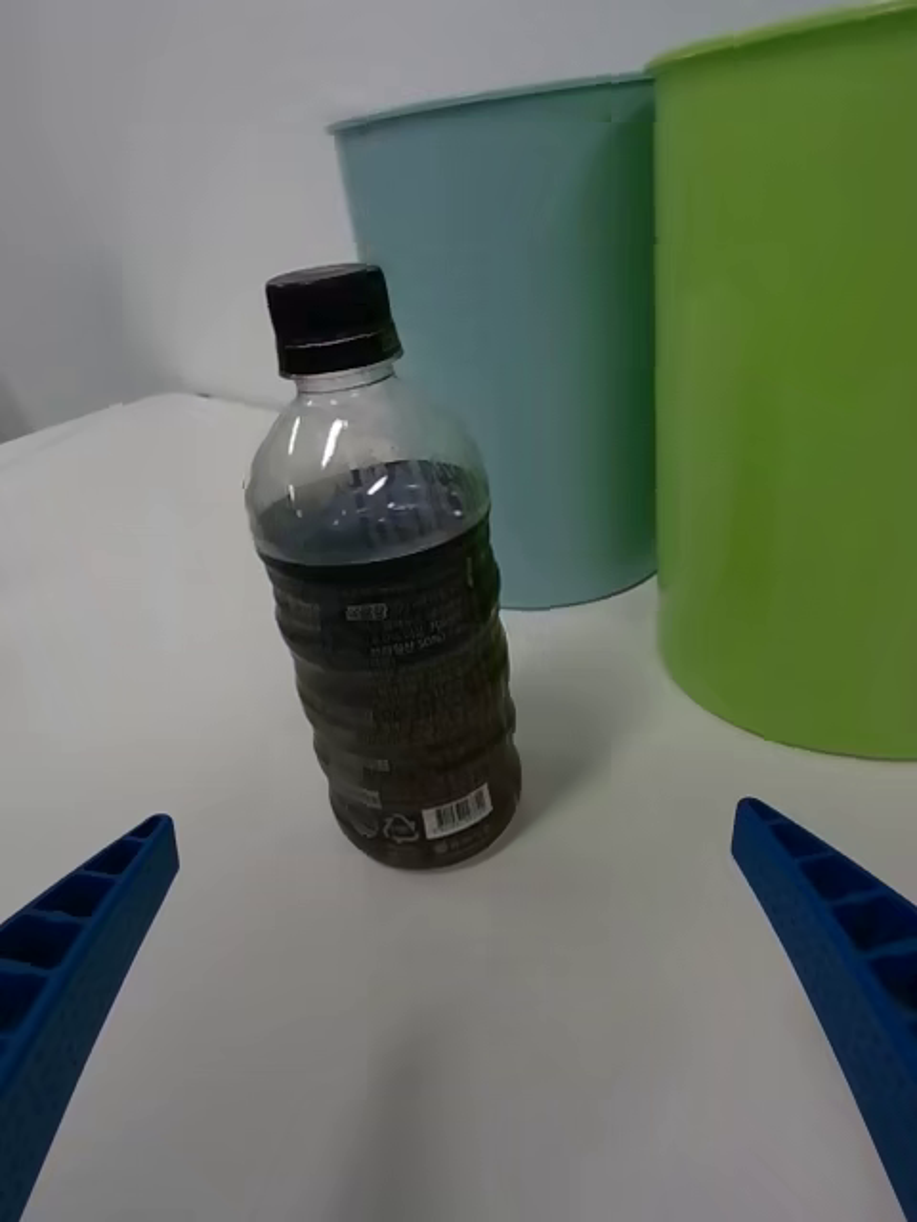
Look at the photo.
In reality, the bottle at (384,583) is 0.062 m wide.
The distance from the camera to the bottle at (384,583) is 0.191 m.
